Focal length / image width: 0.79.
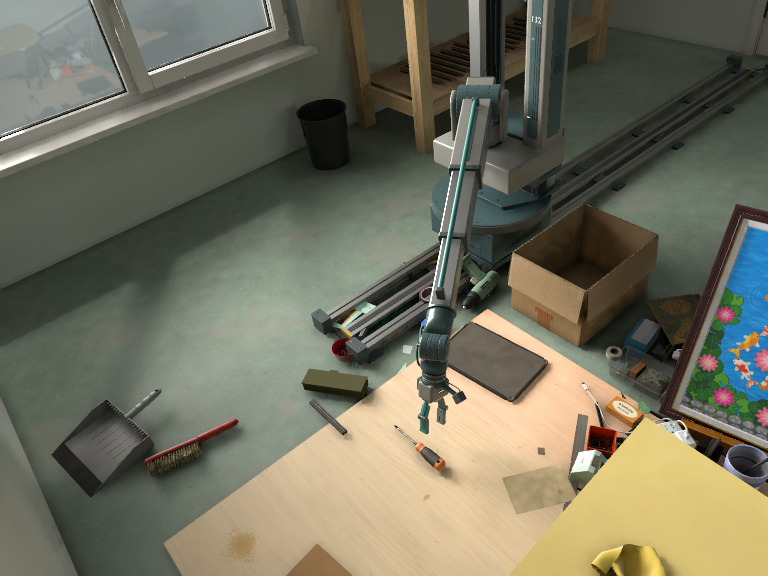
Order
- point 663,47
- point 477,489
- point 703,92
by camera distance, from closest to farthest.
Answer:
point 477,489 < point 703,92 < point 663,47

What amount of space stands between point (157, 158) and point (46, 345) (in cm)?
95.4

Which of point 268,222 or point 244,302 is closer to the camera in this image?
point 244,302

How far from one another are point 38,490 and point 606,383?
1660mm

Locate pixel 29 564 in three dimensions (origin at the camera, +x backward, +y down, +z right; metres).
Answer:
(-1.206, 0.545, -0.698)

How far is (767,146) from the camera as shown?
269.5cm

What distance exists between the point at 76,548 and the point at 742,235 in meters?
1.881

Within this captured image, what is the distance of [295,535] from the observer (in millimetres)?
1559

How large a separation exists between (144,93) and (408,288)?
1476 mm

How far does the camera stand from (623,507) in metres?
1.274

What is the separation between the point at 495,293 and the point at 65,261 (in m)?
1.843

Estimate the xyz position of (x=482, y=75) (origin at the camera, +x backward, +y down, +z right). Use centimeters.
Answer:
(-207.4, -72.0, 33.4)

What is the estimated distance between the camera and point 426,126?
2.907 m

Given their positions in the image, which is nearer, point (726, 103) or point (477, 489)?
point (477, 489)

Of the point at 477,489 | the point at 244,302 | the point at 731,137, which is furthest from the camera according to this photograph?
the point at 731,137

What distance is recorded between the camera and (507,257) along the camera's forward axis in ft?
7.364

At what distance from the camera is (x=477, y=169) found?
5.865 ft

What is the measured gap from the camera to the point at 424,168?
2.896 m

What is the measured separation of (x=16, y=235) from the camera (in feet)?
8.184

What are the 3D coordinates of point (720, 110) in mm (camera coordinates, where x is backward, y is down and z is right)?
(-2934, -851, 1613)

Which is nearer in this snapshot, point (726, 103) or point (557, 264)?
point (557, 264)

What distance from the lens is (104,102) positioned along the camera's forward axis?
256.9 centimetres

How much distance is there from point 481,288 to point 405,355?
371 millimetres
